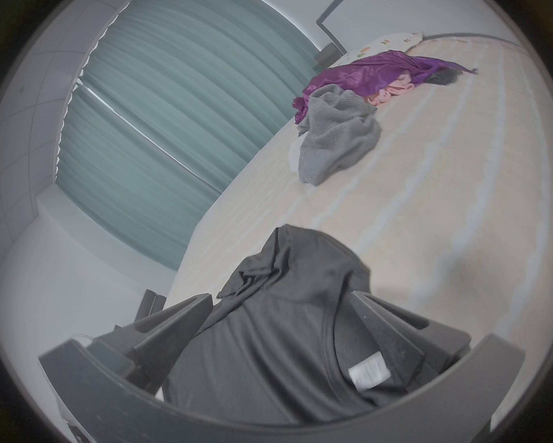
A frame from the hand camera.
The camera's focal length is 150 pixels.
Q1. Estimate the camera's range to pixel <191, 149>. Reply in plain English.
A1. Around 1.24 m.

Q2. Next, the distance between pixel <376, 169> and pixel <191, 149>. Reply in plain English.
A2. ~1.54 m

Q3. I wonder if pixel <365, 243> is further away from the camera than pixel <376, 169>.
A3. no

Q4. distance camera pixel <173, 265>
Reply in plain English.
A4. I'd estimate 2.06 m.

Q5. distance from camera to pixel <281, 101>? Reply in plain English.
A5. 1.13 m or so.

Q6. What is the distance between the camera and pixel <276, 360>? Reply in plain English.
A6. It's roughly 0.13 m from the lens.

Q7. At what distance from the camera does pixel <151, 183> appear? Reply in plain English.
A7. Pixel <151, 183> sits about 1.33 m away.

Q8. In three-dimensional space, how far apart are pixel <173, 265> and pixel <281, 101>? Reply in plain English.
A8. Roughly 2.59 m in a straight line.

